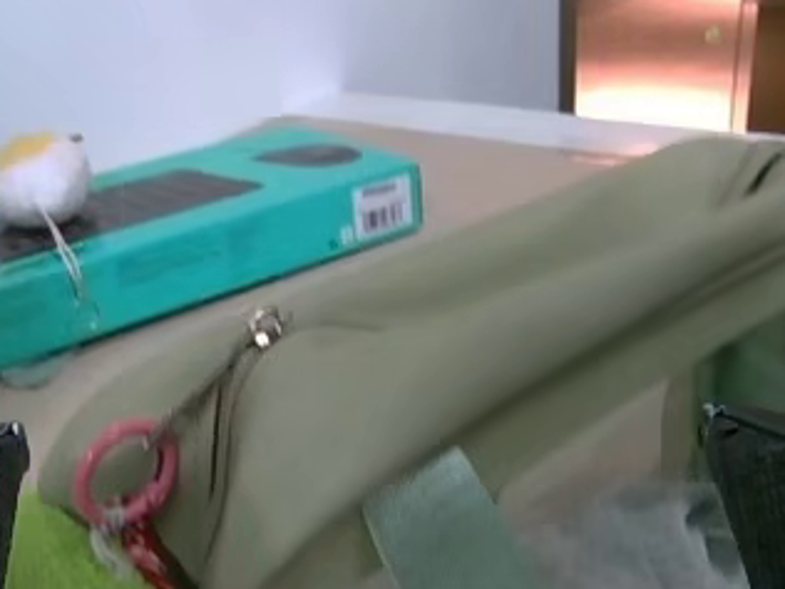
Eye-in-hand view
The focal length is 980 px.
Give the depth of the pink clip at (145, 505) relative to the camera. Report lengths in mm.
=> The depth is 177 millimeters.
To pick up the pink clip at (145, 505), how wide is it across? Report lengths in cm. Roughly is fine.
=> Around 2 centimeters, I'd say.
